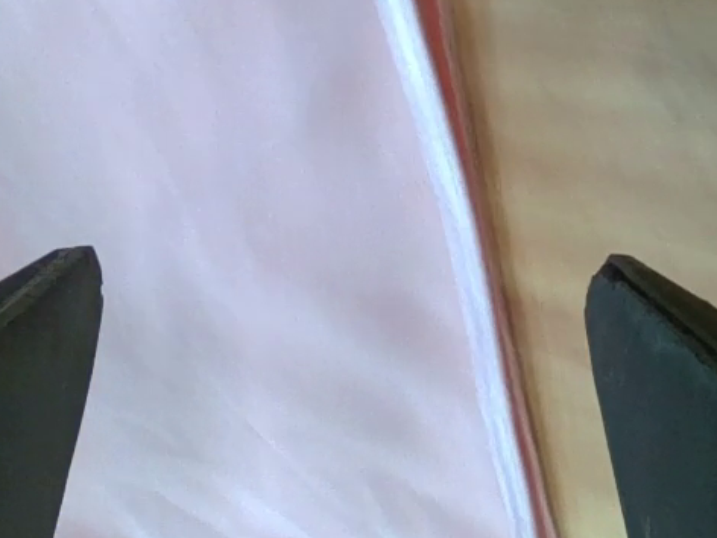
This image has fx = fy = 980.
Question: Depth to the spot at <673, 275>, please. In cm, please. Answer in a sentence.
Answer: The range from the camera to the spot at <673, 275> is 19.1 cm.

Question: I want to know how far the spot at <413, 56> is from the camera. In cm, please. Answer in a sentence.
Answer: From the viewpoint of this photo, the spot at <413, 56> is 19.9 cm away.

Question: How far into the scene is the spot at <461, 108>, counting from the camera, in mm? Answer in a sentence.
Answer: The distance between the lens and the spot at <461, 108> is 198 mm.

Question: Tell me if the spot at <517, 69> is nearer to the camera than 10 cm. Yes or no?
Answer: no

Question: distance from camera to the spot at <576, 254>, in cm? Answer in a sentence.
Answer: The distance from the camera to the spot at <576, 254> is 20.2 cm.

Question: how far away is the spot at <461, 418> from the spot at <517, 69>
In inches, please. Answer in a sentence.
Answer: The estimated distance from the spot at <461, 418> to the spot at <517, 69> is 3.8 in.

